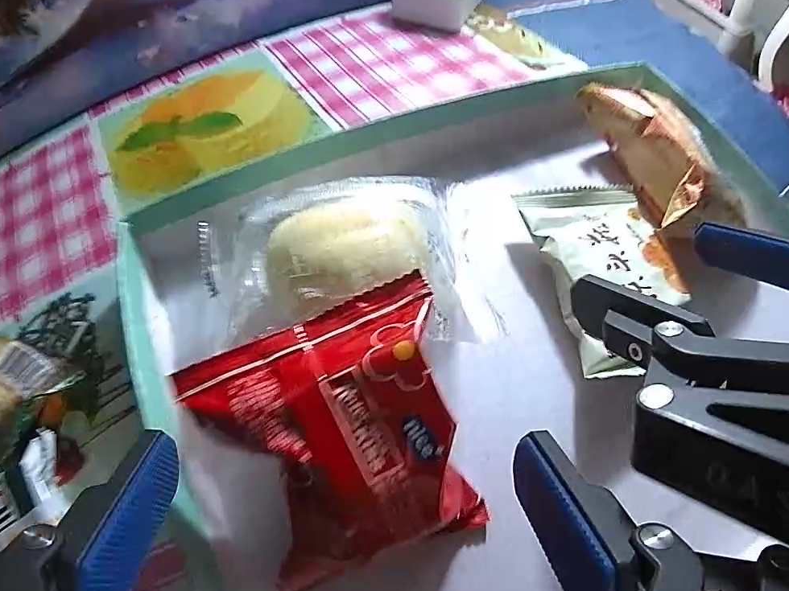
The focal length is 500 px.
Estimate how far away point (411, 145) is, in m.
0.216
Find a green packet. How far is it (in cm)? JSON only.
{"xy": [584, 229], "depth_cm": 18.2}
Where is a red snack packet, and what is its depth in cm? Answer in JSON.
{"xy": [337, 396], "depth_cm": 12.1}
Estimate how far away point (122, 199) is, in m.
0.234
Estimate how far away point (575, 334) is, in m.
0.171
